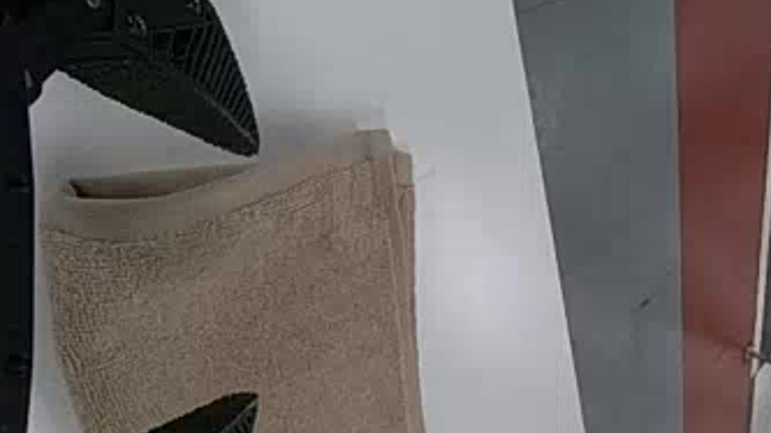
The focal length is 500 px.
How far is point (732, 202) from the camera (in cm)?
236.6
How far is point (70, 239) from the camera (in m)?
0.190
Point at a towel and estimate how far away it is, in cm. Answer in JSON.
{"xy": [230, 269], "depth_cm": 22.6}
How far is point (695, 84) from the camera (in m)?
1.935
